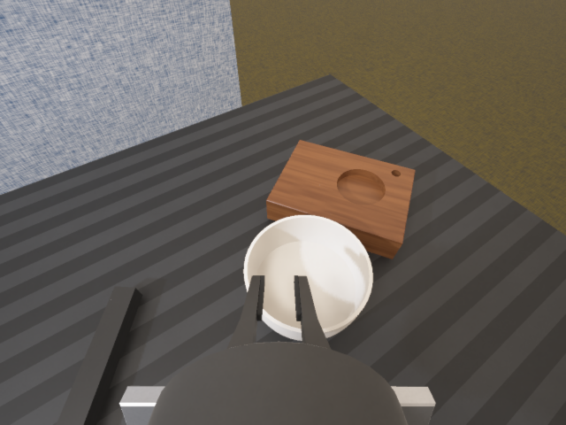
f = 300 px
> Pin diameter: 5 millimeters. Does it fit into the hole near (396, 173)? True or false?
true
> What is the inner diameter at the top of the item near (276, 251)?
75 millimeters
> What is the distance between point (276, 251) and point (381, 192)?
101 millimeters
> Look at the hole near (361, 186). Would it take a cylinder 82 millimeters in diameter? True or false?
false
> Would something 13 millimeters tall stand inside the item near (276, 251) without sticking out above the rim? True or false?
true
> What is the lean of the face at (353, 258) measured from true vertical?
6 degrees
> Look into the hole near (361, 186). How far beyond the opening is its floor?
7 millimeters
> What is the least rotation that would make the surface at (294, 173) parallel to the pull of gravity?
90 degrees
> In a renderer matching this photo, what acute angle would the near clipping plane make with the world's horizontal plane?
37 degrees
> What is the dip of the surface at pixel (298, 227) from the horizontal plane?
86 degrees
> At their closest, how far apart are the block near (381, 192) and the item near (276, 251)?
8 millimeters
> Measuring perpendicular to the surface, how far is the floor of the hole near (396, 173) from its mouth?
6 millimeters
